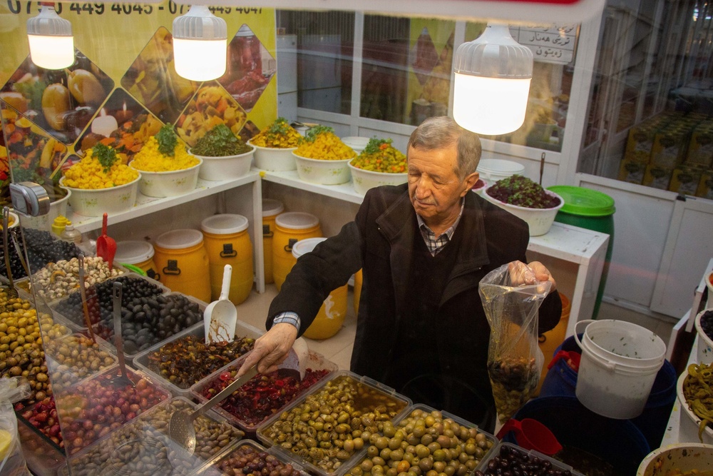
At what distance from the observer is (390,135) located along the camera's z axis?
10.1ft

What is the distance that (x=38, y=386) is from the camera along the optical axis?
1.55 m

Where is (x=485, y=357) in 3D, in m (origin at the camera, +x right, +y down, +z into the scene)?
(0.40, 0.37, 1.69)

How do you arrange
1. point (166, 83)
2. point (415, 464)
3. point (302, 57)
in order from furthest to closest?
point (166, 83), point (302, 57), point (415, 464)

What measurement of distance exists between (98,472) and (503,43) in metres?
1.27

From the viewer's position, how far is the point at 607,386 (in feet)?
4.51

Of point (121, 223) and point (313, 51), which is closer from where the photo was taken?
point (313, 51)

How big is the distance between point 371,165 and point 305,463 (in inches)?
73.5

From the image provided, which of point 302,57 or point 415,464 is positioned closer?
point 415,464

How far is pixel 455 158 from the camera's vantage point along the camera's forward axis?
4.66ft

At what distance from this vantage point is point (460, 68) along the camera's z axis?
1.01 meters

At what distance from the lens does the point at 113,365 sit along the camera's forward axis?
1531 mm

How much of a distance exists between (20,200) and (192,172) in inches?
61.6

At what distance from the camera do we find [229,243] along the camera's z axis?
78.0 inches

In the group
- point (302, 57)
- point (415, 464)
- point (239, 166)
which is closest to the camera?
point (415, 464)

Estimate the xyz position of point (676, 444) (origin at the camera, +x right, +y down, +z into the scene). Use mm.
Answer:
(661, 425, 1121)

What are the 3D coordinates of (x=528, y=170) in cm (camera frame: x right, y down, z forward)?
(79, -31, 250)

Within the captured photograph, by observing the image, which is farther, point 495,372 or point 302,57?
point 302,57

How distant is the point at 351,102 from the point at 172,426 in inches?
85.0

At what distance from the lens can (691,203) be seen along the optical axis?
2.84 meters

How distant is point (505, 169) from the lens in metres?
2.66

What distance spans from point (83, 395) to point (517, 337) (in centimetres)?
111

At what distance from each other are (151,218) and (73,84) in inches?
45.4
